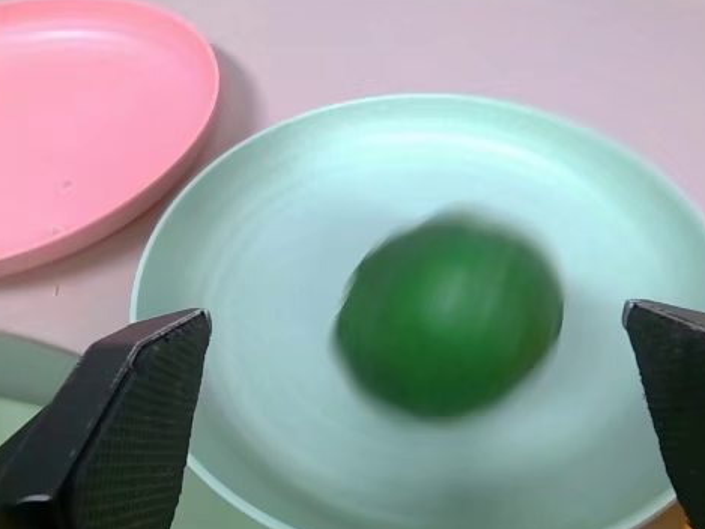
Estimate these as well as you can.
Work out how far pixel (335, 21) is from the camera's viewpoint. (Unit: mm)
329 mm
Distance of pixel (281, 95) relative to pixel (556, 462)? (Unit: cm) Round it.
21 cm
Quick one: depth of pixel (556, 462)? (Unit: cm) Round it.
16 cm
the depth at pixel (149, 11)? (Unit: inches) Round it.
12 in
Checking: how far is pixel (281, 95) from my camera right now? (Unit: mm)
289 mm
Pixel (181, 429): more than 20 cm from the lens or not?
no
